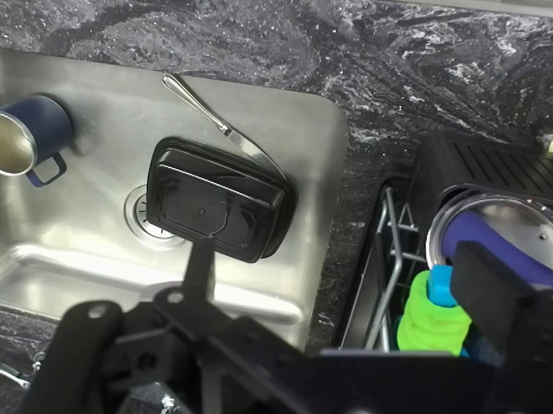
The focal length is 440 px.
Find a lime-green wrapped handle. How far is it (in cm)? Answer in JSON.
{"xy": [431, 322], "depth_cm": 24.0}
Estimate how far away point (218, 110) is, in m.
0.604
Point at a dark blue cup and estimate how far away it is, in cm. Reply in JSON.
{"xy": [46, 124], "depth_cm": 61.3}
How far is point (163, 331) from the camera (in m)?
0.111
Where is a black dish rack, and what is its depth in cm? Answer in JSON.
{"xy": [477, 164], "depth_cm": 30.2}
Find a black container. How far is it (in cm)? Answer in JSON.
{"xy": [207, 206], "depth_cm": 64.2}
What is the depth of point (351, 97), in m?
0.416
